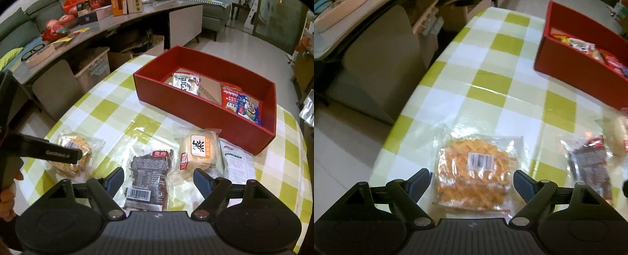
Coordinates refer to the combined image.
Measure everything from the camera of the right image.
- depth reading for the beige chair at column 384, row 57 (inches): 7.0
- point column 467, row 49 distance from lens (inches): 10.6
- depth reading for point column 572, row 193 (inches): 3.0
